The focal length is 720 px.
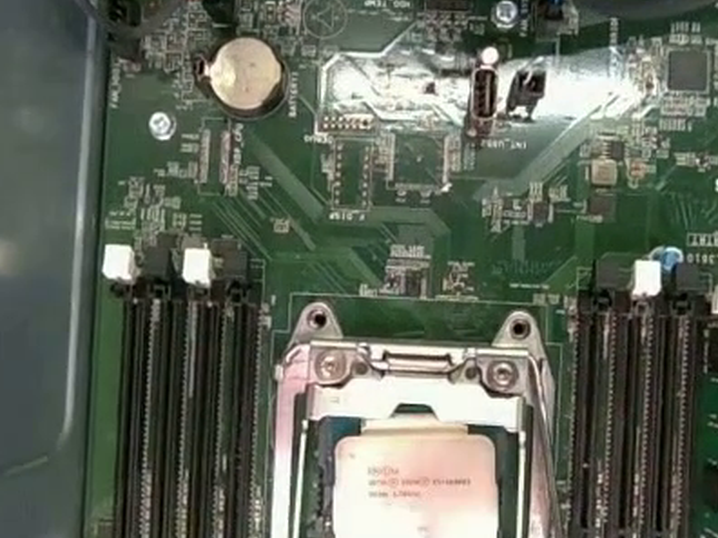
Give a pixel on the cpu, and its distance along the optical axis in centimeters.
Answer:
(414, 502), 18.6 centimeters

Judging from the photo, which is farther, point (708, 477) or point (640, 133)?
point (640, 133)

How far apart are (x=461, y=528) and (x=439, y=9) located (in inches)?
5.60

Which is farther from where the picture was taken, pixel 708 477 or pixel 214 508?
pixel 214 508

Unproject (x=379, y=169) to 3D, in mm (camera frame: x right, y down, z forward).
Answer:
(6, -28, 202)

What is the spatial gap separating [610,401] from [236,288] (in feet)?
0.34

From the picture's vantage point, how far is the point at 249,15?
0.21m

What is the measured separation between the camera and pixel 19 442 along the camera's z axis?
0.17 metres

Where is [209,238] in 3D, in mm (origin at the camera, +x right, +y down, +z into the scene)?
(-41, -8, 204)

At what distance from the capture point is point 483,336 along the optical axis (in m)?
0.20

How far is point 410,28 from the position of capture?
0.20 m

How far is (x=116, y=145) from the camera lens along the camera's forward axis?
20.8 centimetres

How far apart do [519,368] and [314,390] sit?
0.181 feet

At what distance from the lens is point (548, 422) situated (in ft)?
0.62

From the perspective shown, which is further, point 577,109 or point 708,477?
point 577,109

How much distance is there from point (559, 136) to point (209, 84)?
0.10 meters

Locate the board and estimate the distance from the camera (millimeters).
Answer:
(428, 214), 200 millimeters

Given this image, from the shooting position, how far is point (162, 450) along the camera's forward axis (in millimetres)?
197

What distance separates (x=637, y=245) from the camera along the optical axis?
7.68 inches
